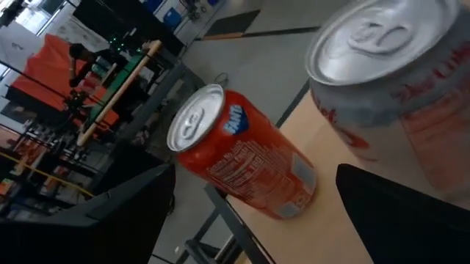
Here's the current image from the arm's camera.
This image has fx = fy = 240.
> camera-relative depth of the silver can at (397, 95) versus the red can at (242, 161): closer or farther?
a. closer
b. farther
a
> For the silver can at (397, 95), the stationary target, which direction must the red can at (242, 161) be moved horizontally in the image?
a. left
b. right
b
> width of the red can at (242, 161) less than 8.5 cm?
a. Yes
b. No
a
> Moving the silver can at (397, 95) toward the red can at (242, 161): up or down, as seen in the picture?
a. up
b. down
b
